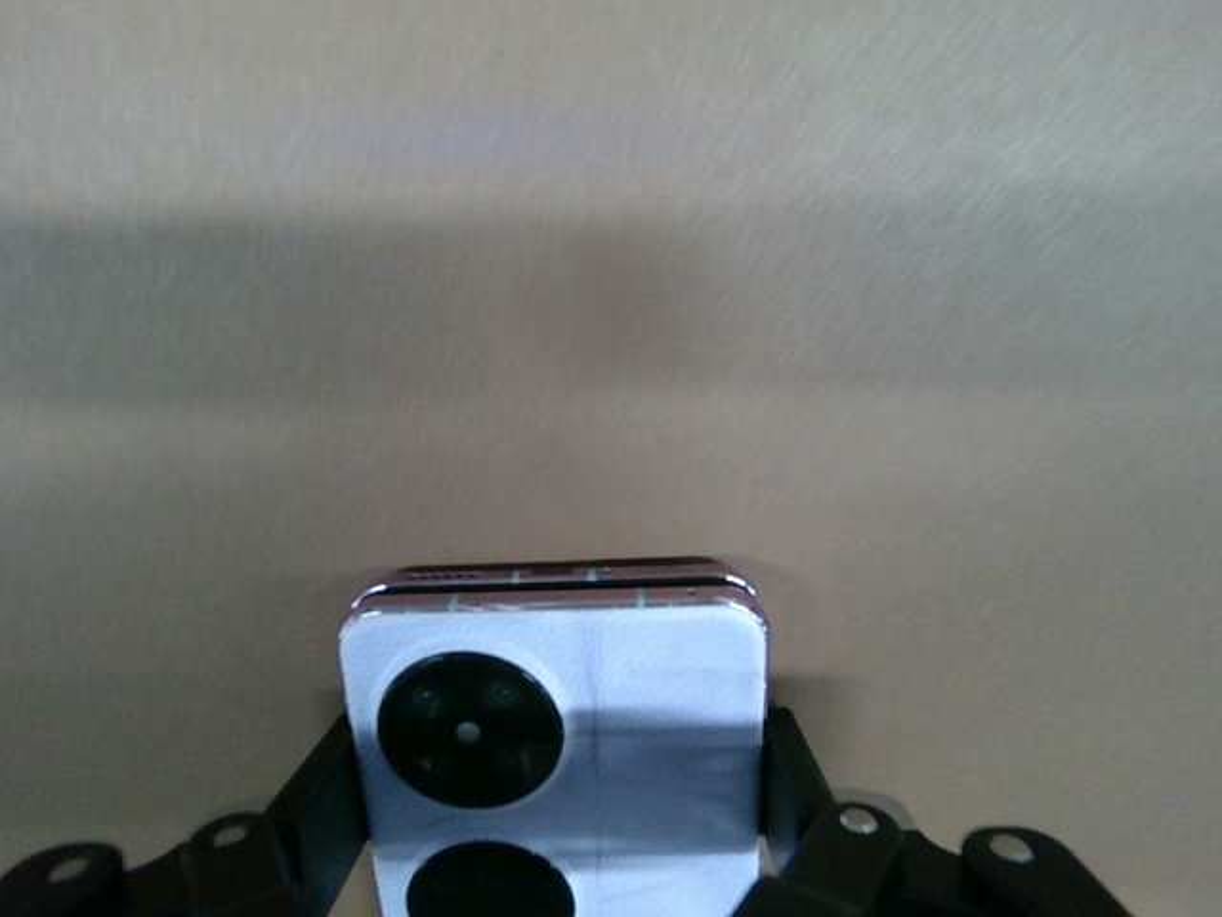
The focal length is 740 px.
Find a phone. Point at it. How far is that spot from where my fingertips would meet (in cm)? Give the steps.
Where the fingertips would meet: at (567, 730), depth ≈ 16.4 cm
Phone: at (558, 717), depth ≈ 12.4 cm
Forward = object depth − fingertip depth = 12.4 − 16.4 = -4.0 cm
Right of the fingertips ≈ 0.1 cm
Down from the fingertips ≈ -1.7 cm
Straight-line distance = √(forward² + right² + down²) = √((-4.0)² + 0.1² + (-1.7)²) = 4.3 cm
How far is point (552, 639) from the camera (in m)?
0.12
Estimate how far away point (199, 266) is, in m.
0.12
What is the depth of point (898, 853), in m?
0.10
